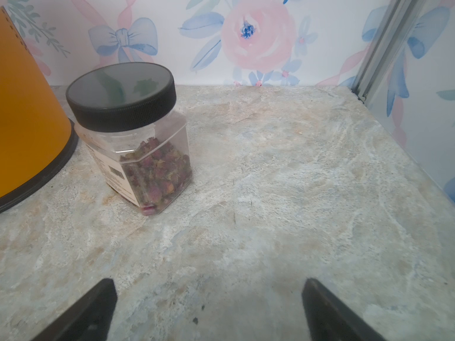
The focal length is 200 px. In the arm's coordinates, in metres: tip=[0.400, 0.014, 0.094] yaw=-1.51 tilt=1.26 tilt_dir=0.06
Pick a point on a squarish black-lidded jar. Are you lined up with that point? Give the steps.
Squarish black-lidded jar: at (136, 137)
Going straight down, the gripper lands at: (214, 329)
Offset right in the picture ≈ -0.059 m
Offset up in the picture ≈ 0.098 m
Picture right, in the arm's axes = (cos(yaw), sin(yaw)) = (cos(-1.51), sin(-1.51)) = (0.061, -0.998)
Picture up, in the arm's axes = (-sin(yaw), cos(yaw)) = (0.998, 0.061)
Move = offset right × picture right + offset up × picture up = -0.059 × (0.061, -0.998) + 0.098 × (0.998, 0.061) = (0.094, 0.065) m
Target = tip + move = (0.400, 0.014) + (0.094, 0.065) = (0.494, 0.079) m
Length of the move = √(0.094² + 0.065²) = 0.114 m
Lined up (within 0.02 m)? 0.114 ≥ 0.02, so no
